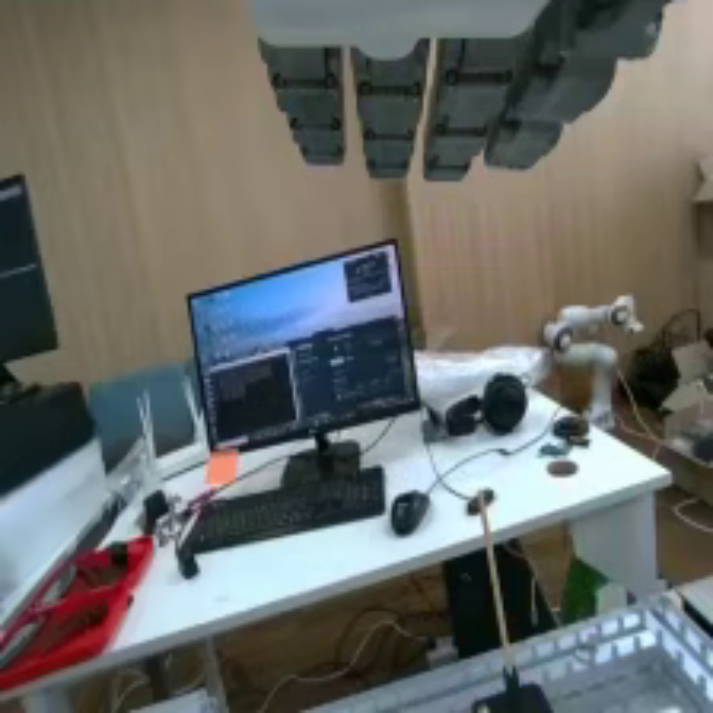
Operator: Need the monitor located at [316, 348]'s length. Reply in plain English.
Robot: The estimated length of the monitor located at [316, 348] is 53.3 cm.
